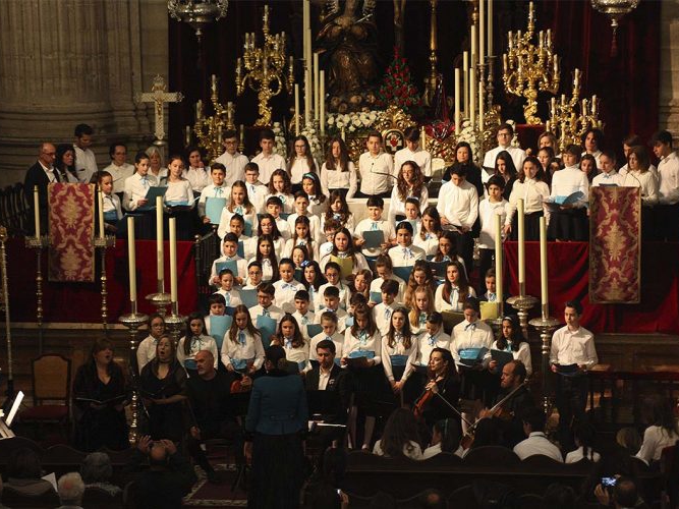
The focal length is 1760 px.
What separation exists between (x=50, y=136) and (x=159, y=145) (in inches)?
56.6

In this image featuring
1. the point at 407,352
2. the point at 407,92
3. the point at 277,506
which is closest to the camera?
the point at 277,506

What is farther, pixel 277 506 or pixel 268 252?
pixel 268 252

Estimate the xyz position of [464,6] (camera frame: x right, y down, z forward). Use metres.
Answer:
(1.66, -3.29, 23.36)

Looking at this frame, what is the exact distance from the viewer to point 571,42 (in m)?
22.5

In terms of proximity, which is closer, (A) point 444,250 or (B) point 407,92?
(A) point 444,250

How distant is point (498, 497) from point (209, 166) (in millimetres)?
10056

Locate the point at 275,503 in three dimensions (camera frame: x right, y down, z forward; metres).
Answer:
(-0.46, 1.79, 12.68)

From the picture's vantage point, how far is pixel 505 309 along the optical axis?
654 inches

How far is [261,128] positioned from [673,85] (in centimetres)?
519

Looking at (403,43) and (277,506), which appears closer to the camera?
(277,506)

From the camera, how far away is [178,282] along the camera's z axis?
17.2m

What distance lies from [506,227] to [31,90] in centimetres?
670

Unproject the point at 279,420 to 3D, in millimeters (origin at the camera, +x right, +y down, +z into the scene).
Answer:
(-431, 1195, 12652)

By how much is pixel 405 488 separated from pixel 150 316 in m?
3.79

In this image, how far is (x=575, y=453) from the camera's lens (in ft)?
40.7

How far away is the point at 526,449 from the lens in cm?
1249

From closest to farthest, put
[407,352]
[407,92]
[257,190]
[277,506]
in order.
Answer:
[277,506] < [407,352] < [257,190] < [407,92]

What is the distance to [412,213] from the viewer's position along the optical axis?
55.9 ft

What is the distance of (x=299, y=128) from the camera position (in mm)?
20754

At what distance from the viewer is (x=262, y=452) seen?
12691mm

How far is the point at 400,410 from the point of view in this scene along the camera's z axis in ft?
41.6

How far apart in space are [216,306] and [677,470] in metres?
5.05
